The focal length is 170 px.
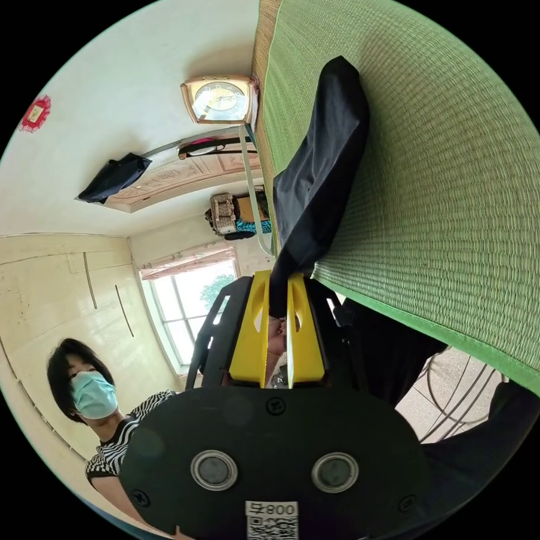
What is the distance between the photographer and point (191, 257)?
8.653 feet

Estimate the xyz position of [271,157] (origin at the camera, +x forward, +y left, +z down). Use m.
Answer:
(0.545, -0.002, -0.418)

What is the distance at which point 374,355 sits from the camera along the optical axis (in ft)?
0.685

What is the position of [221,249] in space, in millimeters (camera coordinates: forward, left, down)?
(2660, 784, -337)

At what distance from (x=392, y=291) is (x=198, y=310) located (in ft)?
11.174

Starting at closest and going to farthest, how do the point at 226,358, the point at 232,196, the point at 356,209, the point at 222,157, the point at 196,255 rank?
the point at 226,358, the point at 356,209, the point at 222,157, the point at 232,196, the point at 196,255

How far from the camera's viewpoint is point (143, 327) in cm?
257.0

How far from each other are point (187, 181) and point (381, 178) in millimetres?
1942

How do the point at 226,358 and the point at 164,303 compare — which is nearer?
the point at 226,358

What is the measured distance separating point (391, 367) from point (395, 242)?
207mm

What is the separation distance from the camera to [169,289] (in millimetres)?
2972

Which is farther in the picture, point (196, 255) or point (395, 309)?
point (196, 255)

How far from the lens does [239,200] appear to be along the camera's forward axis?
2.062m

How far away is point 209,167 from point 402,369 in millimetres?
1826

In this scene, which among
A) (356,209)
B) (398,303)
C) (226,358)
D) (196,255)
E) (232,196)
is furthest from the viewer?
(196,255)

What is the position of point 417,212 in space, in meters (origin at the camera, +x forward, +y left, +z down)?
(0.096, -0.116, -0.047)

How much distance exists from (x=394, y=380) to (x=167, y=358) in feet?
13.368

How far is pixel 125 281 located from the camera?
2388 millimetres

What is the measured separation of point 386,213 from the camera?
13.1 centimetres

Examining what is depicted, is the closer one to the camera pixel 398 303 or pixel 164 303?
pixel 398 303

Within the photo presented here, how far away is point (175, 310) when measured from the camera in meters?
3.074

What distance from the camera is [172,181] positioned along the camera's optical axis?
1.436m

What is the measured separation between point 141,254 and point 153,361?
2088mm
